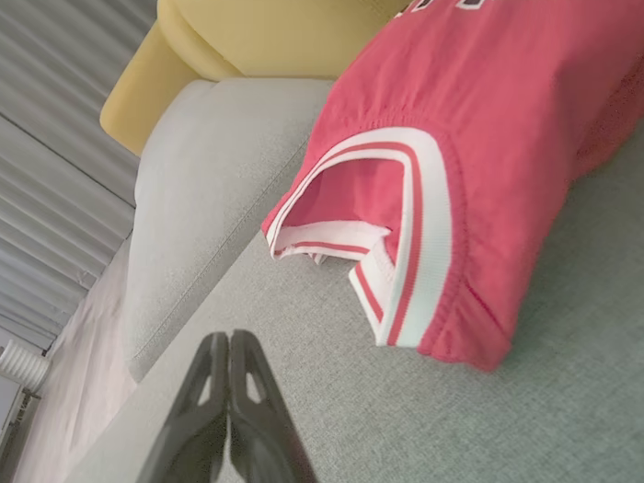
Q1. Range to the surface at (180, 149)?
Options: 1.27 m | 0.42 m | 0.73 m
A1. 1.27 m

Q2. i need the depth for the surface at (108, 17)
Options: 3.34 m | 0.78 m | 1.61 m | 0.37 m
A2. 3.34 m

Q3. Note to self: check how much farther the surface at (288, 106) is from the camera than the surface at (502, 445).
Options: 0.81 m | 0.57 m | 0.40 m | 1.14 m
A3. 0.57 m

Q4. Where along the depth axis is the surface at (463, 479), counting from the camera?
Options: 0.33 m | 0.16 m
A4. 0.16 m

Q5. Do you think the surface at (61, 373) or the surface at (350, 342) is closer to the camera?
Options: the surface at (350, 342) | the surface at (61, 373)
A5. the surface at (350, 342)

